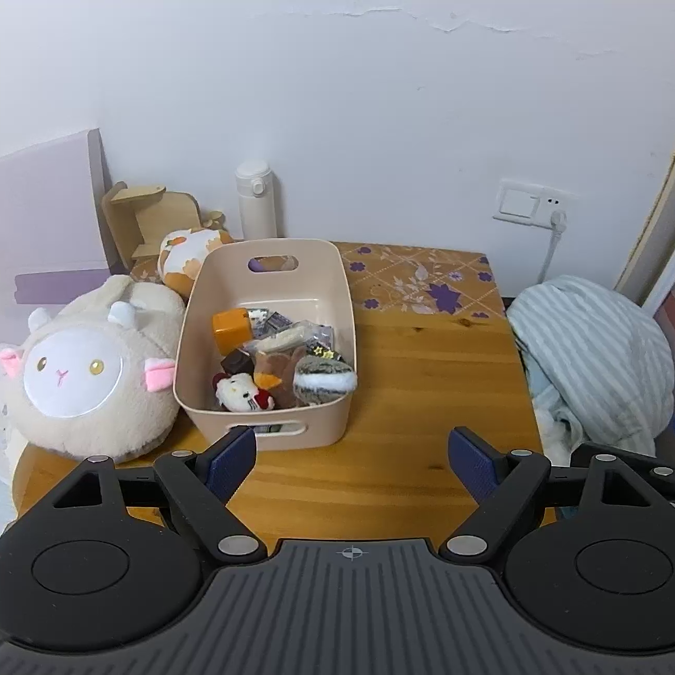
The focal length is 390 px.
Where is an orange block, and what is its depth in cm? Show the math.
Position in the image: (232, 322)
Opposite edges: (213, 336), (251, 325)
Size in the image = sqrt((251 - 213)**2 + (336 - 325)**2) = 40 px
Real size ~ 5.4 cm
Depth = focal length * real size / size in the image = 390 * 5.4 / 40 = 52.6 cm
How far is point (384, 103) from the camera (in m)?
0.534
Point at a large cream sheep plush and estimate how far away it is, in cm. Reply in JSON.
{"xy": [90, 359], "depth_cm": 37.9}
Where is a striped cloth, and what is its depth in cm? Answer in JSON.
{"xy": [598, 353], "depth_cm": 54.6}
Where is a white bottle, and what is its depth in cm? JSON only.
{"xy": [256, 203], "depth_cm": 64.1}
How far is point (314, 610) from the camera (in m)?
0.047
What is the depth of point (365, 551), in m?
0.061
